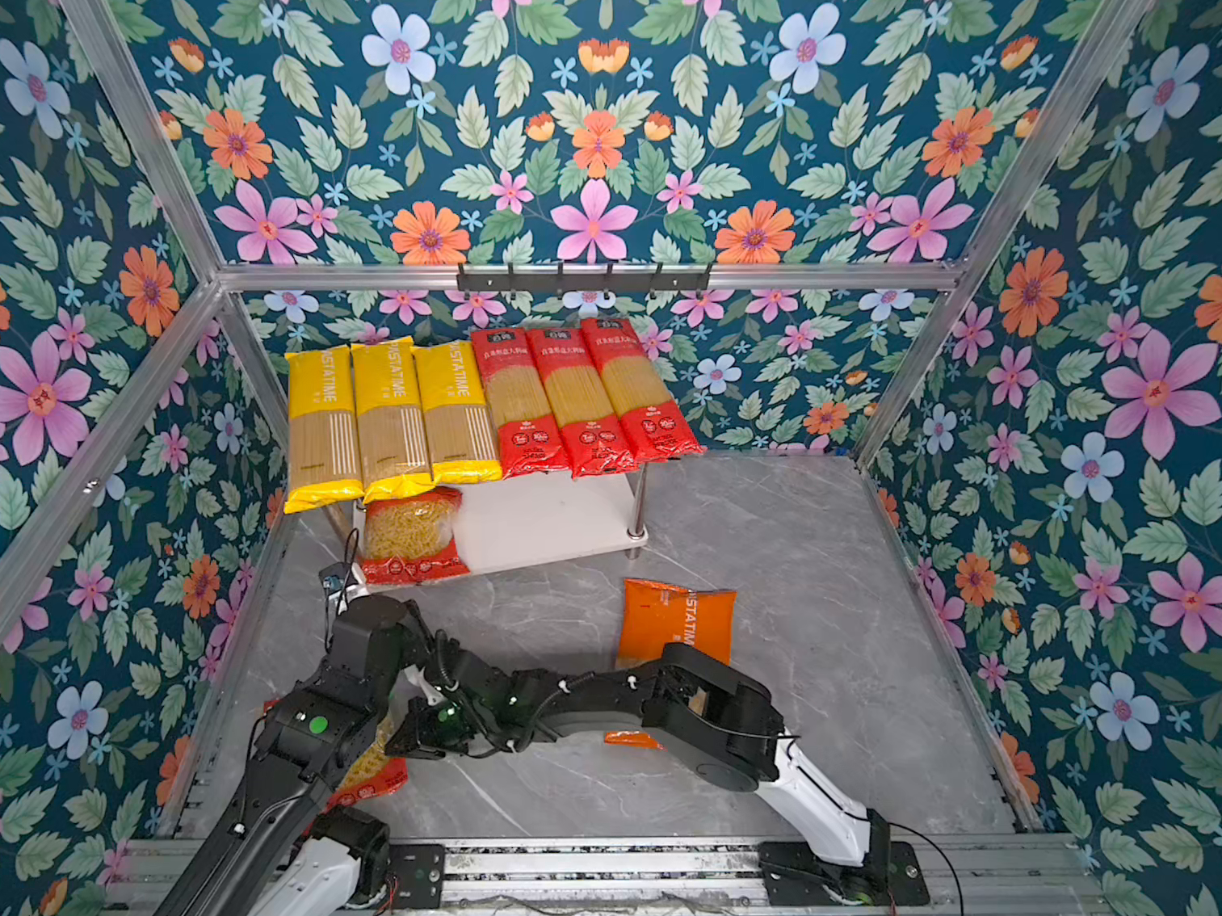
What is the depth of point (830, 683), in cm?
92.8
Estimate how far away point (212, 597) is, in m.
0.996
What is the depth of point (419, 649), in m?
0.695
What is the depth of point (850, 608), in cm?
100.7
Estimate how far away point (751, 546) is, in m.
1.094
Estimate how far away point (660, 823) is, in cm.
80.3
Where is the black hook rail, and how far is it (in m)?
(510, 283), 0.936 m
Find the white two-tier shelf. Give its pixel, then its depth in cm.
(506, 525), 102.4 cm
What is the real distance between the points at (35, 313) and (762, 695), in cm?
87.6
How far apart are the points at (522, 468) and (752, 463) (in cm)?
67.3
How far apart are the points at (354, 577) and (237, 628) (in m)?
0.502
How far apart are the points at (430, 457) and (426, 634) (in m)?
0.214
